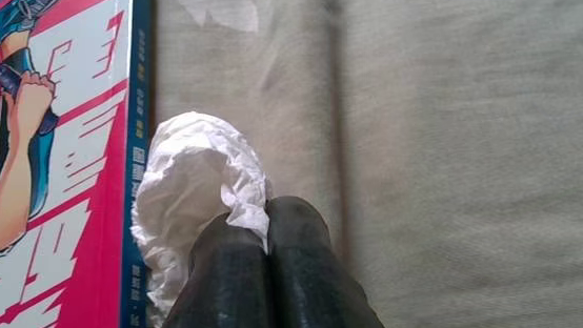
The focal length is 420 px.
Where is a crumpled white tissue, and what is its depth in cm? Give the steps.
Position in the image: (192, 179)
Opposite edges: (132, 230), (266, 201)
Size in the image = √((266 - 132)² + (230 - 201)²) = 137 px
True size ≈ 3.4 cm
Distance = focal length × true size / size in the image = 420 × 3.4 / 137 = 10.4 cm
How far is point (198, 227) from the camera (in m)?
0.107
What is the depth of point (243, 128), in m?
0.123
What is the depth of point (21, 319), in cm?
10.1
